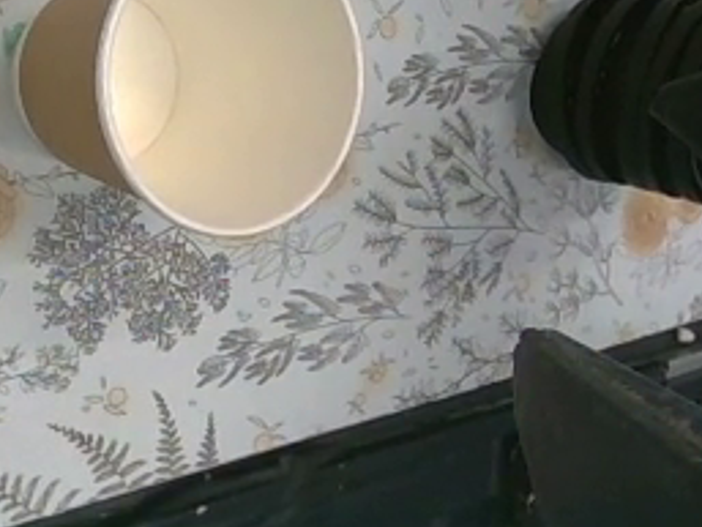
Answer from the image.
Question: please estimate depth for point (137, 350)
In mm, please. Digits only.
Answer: 393

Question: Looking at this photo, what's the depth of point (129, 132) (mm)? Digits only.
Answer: 369

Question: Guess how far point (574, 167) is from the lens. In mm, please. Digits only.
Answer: 524

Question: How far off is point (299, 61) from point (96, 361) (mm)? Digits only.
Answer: 134

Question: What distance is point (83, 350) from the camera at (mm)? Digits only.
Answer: 377

